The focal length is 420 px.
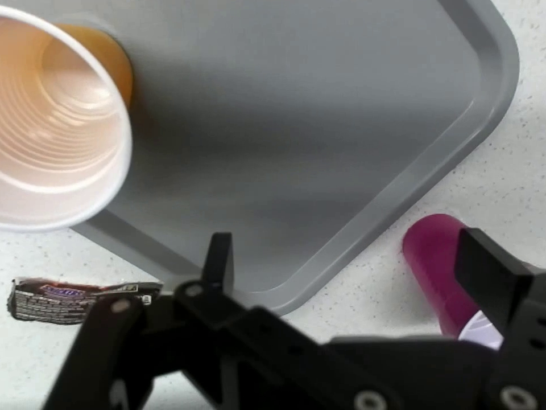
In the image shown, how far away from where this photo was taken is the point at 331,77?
292 millimetres

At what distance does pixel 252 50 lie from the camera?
275 mm

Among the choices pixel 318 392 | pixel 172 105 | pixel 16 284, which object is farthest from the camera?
pixel 16 284

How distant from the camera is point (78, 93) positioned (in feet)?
0.88

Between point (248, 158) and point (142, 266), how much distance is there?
4.70 inches

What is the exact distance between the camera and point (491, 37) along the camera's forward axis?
28.4cm

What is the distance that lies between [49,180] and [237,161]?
0.444 ft

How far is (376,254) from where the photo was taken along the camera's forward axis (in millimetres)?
378

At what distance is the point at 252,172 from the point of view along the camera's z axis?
0.32 meters

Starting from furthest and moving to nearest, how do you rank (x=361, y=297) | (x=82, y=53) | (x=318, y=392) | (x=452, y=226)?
(x=361, y=297)
(x=452, y=226)
(x=82, y=53)
(x=318, y=392)

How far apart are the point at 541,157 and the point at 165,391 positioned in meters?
0.41

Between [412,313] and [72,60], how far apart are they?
0.37 meters

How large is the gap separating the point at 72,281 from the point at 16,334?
0.07 m

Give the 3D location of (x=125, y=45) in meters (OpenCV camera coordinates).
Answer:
(-0.094, -0.101, 0.262)

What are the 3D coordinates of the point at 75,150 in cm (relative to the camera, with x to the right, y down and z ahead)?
(-11.2, -3.1, 23.4)

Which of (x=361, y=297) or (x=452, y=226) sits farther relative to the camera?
(x=361, y=297)

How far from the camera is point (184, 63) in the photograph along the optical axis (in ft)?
0.89

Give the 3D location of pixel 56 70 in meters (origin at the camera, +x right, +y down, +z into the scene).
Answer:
(-0.137, -0.085, 0.260)

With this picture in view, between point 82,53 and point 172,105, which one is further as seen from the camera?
point 172,105

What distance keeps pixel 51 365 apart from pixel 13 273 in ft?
0.34

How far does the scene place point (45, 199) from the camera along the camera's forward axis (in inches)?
7.78

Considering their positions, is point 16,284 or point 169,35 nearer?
point 169,35

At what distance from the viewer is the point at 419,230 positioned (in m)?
0.36
